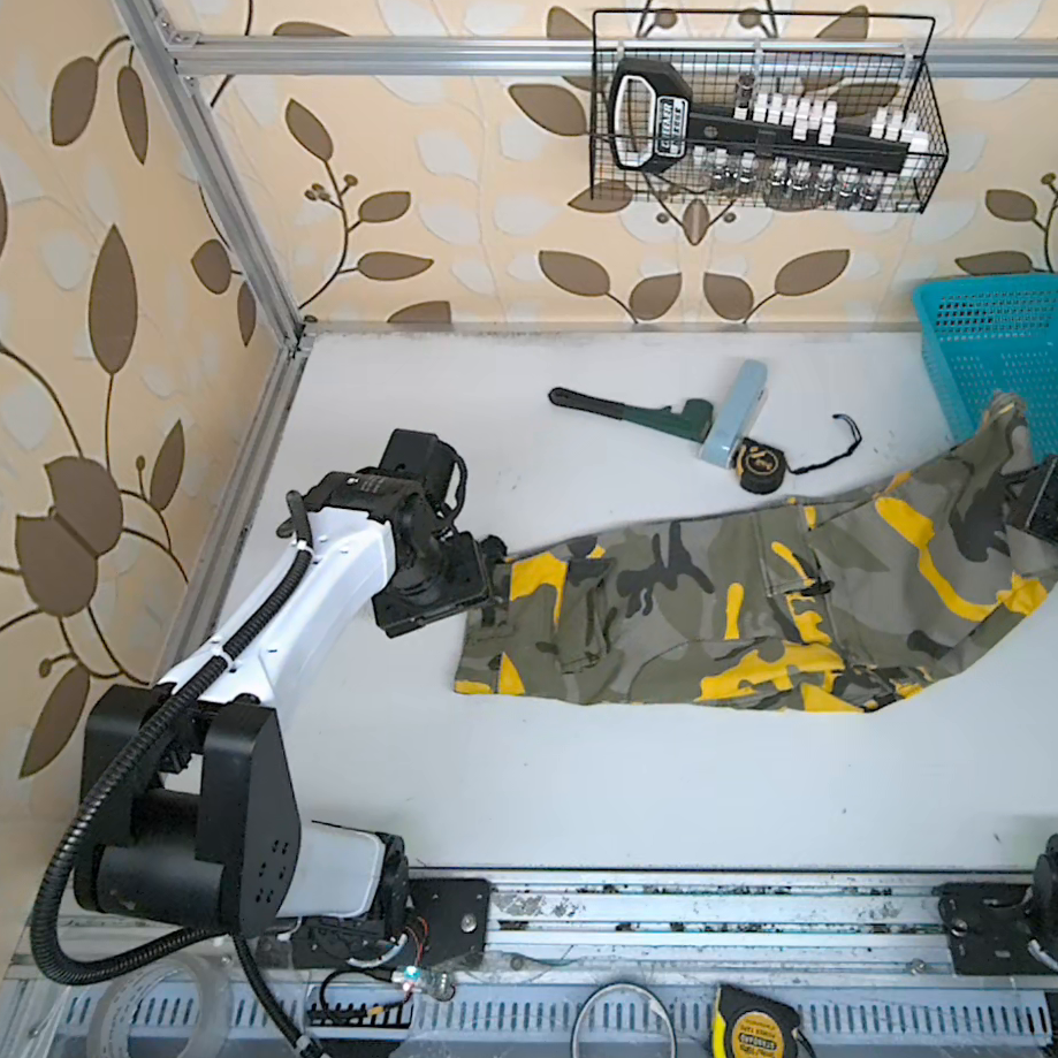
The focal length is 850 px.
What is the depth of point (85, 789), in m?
0.43
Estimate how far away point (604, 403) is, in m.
1.13
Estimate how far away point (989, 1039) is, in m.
0.71
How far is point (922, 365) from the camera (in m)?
1.19
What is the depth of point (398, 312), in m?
1.25
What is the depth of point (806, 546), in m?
0.96
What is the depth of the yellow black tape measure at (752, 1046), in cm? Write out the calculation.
Edge pixels: (705, 1039), (798, 1052)
True size ≈ 7.4 cm
Apparent size = sqrt((798 - 705)^2 + (1052 - 1039)^2) = 94 px
Distance from the camera = focal length * true size / apparent size = 850 * 7.4 / 94 = 66.9 cm
